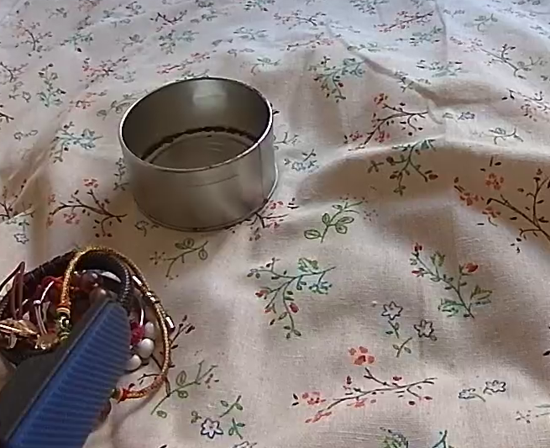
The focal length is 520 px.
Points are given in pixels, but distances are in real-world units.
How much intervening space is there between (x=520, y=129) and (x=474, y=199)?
71 millimetres

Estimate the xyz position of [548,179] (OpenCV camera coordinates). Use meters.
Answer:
(0.147, -0.021, 0.251)

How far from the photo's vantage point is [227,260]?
0.292 meters

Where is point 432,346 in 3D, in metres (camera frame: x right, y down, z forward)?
(0.073, 0.059, 0.232)

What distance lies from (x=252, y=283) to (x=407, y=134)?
0.450 feet

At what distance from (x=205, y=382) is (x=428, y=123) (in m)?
0.212

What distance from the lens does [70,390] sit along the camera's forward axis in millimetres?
91

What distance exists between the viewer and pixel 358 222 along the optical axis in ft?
0.960

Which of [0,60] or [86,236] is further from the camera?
[0,60]

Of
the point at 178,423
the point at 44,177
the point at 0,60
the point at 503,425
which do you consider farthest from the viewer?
the point at 0,60

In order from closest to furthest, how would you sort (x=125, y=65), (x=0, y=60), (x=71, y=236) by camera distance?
(x=71, y=236) < (x=125, y=65) < (x=0, y=60)

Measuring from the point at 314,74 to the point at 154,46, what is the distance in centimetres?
21.2

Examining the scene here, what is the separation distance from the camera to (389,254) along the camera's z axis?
0.271m

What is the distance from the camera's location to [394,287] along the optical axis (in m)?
0.253

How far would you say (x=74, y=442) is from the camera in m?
0.088

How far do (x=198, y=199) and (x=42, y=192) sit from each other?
0.124 meters

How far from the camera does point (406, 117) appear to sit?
12.89 inches

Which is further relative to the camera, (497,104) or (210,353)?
(497,104)

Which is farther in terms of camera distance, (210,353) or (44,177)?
(44,177)

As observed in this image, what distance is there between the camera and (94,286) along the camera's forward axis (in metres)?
0.258

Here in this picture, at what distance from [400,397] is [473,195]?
0.434 feet

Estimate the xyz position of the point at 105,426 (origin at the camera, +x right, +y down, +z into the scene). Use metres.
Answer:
(-0.079, 0.094, 0.217)

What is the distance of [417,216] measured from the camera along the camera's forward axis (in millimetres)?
282
